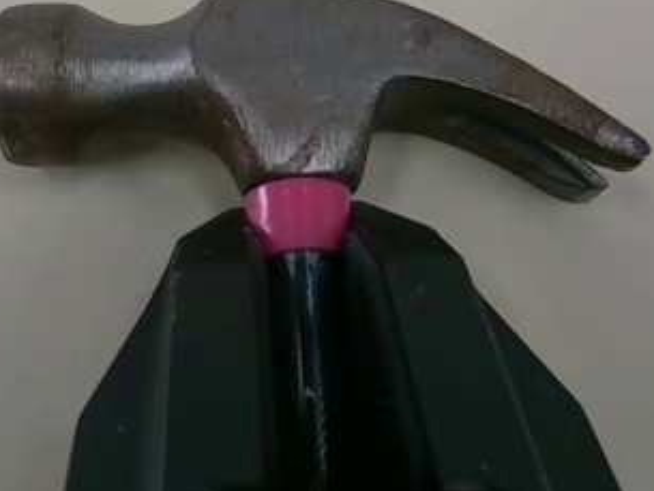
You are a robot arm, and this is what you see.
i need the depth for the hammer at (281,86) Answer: 0.094 meters
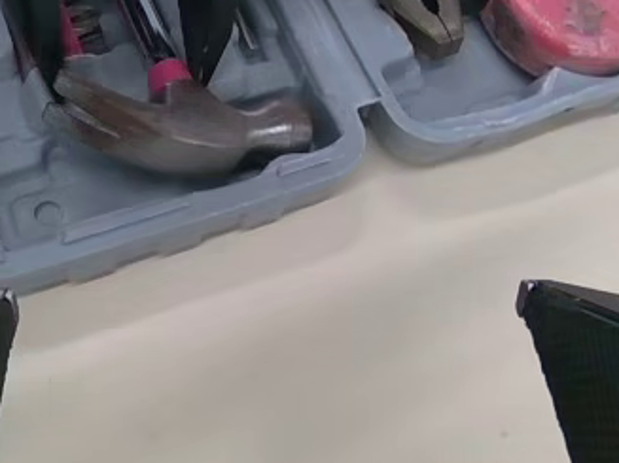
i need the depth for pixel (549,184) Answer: 0.246 meters
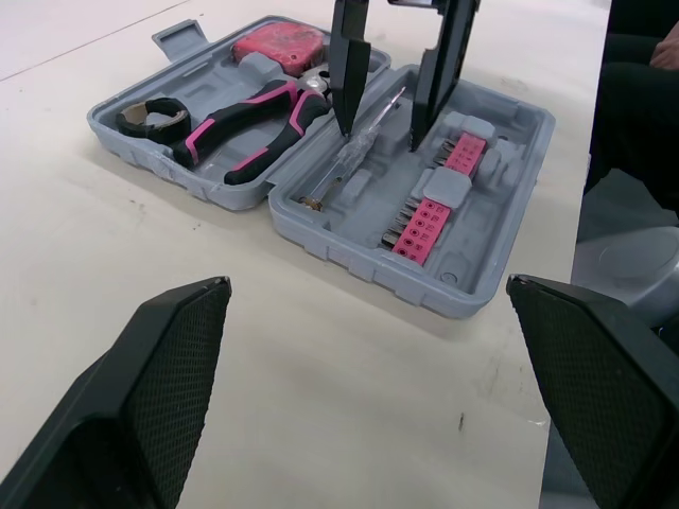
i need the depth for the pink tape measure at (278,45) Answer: 0.317 meters
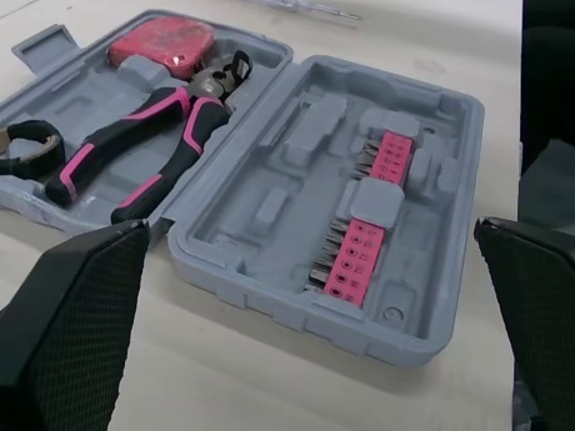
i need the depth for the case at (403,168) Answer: 0.257 meters
